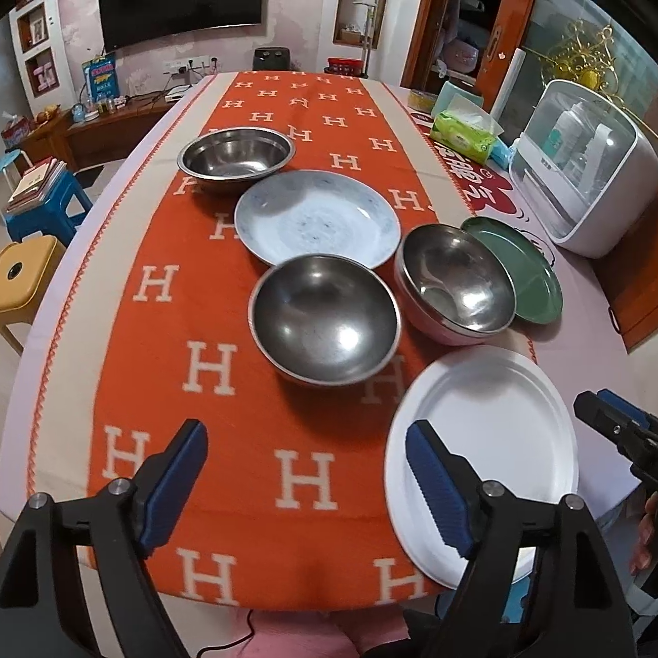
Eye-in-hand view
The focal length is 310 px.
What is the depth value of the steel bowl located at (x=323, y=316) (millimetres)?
251 mm
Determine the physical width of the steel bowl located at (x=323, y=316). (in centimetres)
11.1 cm
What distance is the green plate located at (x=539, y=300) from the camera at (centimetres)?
32.2 cm
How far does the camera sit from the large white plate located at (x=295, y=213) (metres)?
0.341 m
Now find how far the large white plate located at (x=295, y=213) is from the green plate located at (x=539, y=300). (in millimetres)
335 mm
